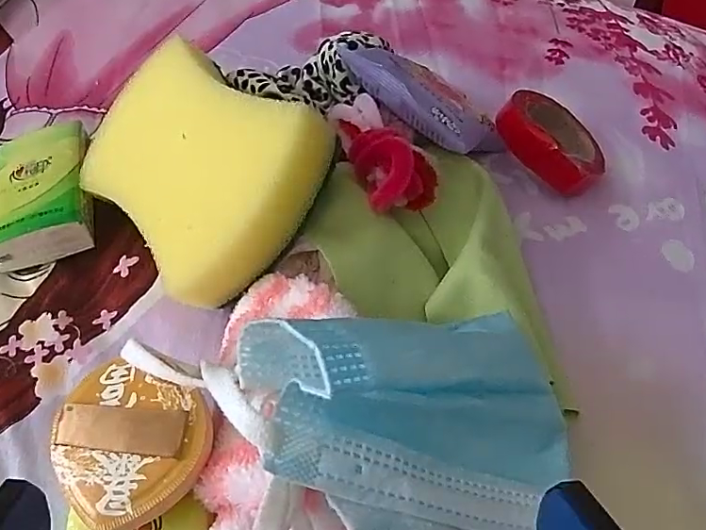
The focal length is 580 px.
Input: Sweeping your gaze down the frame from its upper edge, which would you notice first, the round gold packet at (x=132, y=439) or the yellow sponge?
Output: the yellow sponge
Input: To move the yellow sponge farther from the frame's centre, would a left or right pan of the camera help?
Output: right
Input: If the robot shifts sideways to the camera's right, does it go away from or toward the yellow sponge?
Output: away from
